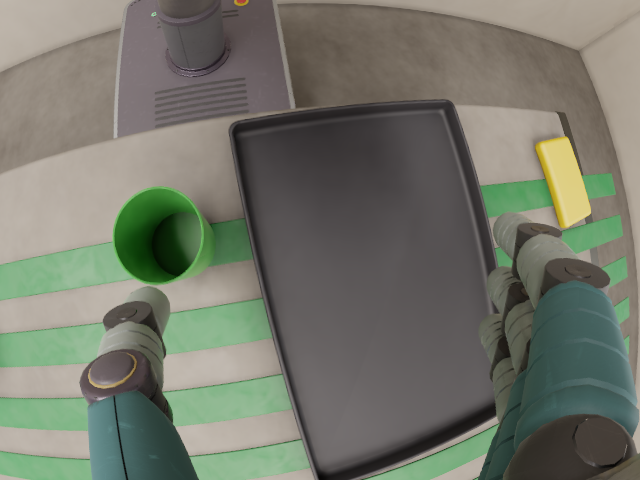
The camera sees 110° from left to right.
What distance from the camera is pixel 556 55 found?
156.4 centimetres

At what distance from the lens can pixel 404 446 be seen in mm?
348

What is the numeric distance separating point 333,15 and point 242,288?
140.7 cm

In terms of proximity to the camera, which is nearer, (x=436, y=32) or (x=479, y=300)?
(x=479, y=300)

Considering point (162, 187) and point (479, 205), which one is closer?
point (162, 187)

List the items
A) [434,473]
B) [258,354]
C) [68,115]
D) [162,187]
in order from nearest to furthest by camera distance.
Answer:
1. [162,187]
2. [258,354]
3. [434,473]
4. [68,115]

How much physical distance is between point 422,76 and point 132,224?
141.1 cm

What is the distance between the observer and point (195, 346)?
319mm

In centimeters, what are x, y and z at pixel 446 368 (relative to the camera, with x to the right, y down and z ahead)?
(15.5, 15.8, 36.8)

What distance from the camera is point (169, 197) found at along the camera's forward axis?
0.263 meters

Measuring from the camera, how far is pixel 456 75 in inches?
53.08

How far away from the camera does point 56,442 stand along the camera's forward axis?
27.0cm

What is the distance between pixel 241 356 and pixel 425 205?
0.269 metres

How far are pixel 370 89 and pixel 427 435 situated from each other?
124.1 cm

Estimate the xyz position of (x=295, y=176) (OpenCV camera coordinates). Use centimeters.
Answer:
(-2.6, -6.8, 35.3)

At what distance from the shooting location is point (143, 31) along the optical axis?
81.8 cm

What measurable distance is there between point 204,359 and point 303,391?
111 millimetres

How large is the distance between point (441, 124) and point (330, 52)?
1.052 m

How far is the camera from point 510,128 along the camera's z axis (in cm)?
42.8

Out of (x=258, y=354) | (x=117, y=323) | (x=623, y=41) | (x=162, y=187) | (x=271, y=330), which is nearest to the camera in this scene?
(x=117, y=323)

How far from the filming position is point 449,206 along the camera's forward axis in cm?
38.7

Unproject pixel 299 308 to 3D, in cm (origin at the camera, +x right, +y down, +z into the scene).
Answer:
(-2.1, 7.1, 34.2)

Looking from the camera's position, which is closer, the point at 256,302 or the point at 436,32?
the point at 256,302
